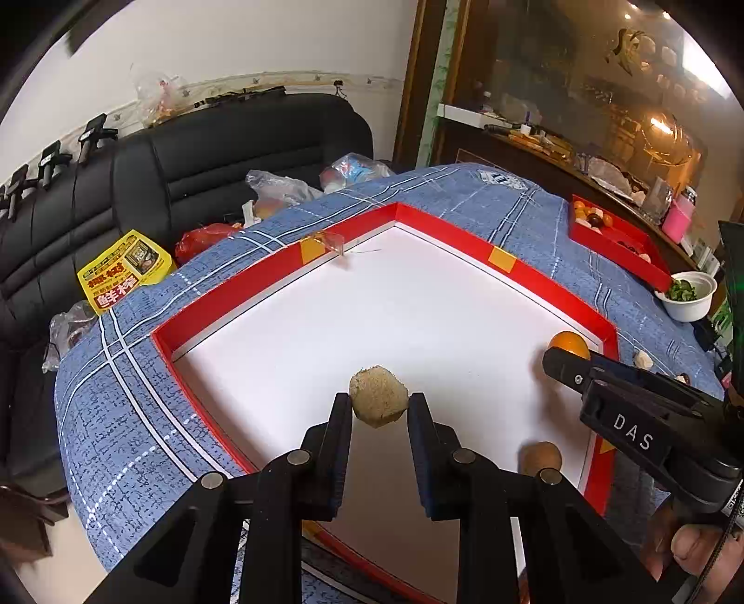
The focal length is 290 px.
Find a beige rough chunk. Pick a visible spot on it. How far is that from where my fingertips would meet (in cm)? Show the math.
Where the fingertips would meet: at (373, 404), depth ≈ 13.1 cm
Beige rough chunk: at (379, 395), depth ≈ 11.7 cm
Forward = object depth - fingertip depth = 11.7 - 13.1 = -1.4 cm
Right of the fingertips ≈ 0.2 cm
Down from the fingertips ≈ -0.7 cm
Distance = √(forward² + right² + down²) = √((-1.4)² + 0.2² + (-0.7)²) = 1.6 cm
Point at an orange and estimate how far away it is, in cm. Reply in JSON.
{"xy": [568, 345], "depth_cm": 15.4}
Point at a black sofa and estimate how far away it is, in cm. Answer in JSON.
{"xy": [186, 158], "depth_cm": 66.6}
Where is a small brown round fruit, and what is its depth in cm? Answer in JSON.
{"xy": [540, 458], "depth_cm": 11.9}
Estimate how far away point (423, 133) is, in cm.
116.3
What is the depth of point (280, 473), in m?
0.067
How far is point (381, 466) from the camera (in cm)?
13.1
